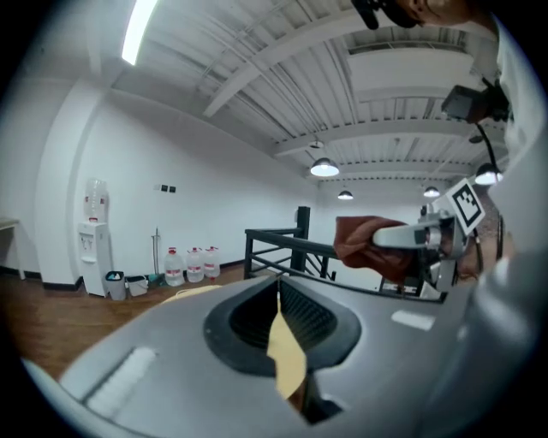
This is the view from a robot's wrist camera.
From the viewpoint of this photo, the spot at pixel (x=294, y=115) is 6.3 ft away.
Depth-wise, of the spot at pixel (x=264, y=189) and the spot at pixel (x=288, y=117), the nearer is the spot at pixel (x=288, y=117).
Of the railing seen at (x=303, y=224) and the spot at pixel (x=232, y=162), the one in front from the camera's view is the railing seen at (x=303, y=224).
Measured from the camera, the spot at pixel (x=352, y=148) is 8.8 ft away.
